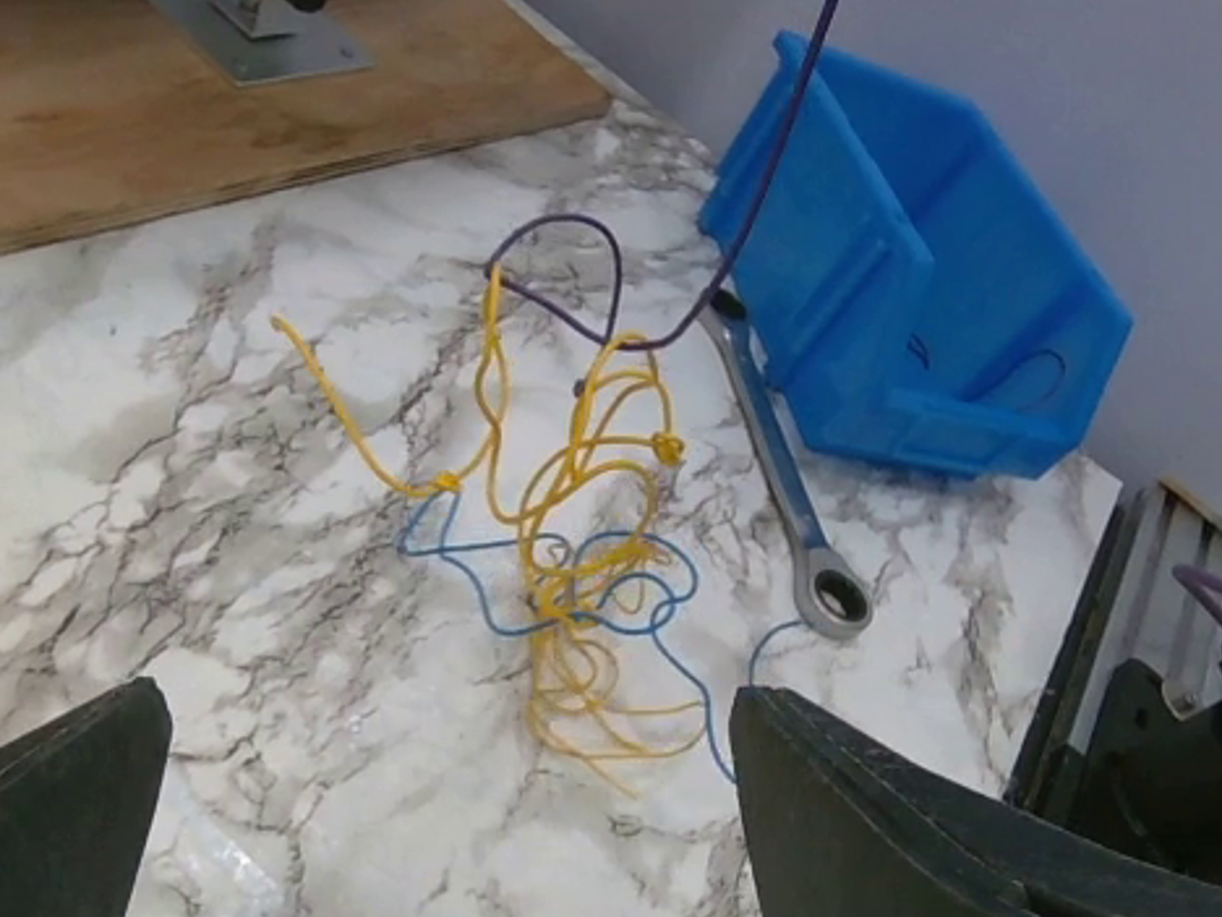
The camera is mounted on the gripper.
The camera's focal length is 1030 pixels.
(1) Would a 40 centimetres slot accommodate the blue bin widthwise? (Y/N)
Solution: Y.
(2) how far away is the blue bin from the camera in this shot
[cm]
Solution: Approximately 62.4 centimetres.
